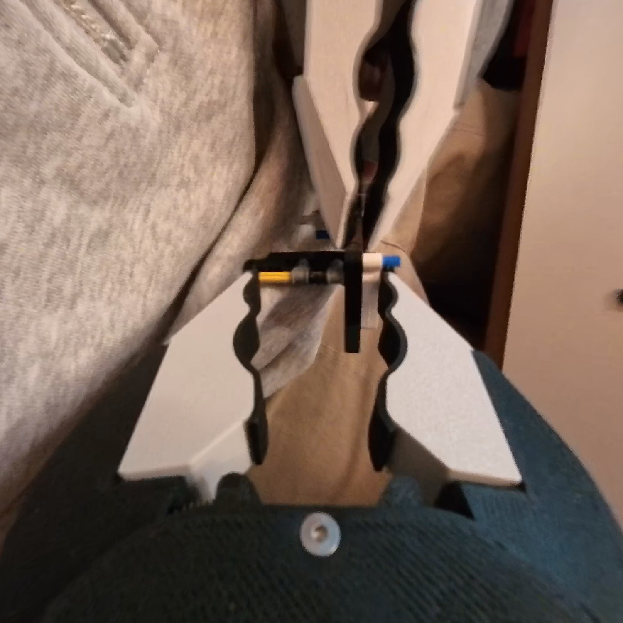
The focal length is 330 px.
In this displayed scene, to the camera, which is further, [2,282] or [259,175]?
[259,175]

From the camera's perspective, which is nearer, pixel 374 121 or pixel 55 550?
pixel 55 550

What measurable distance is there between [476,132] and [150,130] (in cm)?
24.0

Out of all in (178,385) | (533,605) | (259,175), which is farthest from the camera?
(259,175)

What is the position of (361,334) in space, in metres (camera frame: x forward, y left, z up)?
(0.235, -0.036, -0.015)

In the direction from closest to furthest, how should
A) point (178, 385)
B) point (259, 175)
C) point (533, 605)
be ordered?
point (533, 605), point (178, 385), point (259, 175)

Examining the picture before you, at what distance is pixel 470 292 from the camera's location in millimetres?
250

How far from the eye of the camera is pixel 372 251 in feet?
0.467

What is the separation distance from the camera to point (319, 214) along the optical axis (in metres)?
0.157

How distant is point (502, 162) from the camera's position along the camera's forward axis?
243mm

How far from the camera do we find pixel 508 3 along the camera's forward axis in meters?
0.121

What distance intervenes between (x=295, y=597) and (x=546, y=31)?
31.2 cm

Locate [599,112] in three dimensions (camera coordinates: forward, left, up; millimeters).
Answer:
(192, -173, 120)

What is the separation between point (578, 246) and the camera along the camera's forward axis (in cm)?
18.5

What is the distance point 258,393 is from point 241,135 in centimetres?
10.7

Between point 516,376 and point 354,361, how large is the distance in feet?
0.320

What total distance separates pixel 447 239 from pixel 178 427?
243mm

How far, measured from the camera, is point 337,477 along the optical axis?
0.233 meters

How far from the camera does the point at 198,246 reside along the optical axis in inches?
5.13

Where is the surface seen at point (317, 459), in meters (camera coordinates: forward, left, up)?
(0.234, -0.005, -0.102)

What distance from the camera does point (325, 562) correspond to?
4.8cm

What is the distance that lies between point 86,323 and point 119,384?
30 millimetres
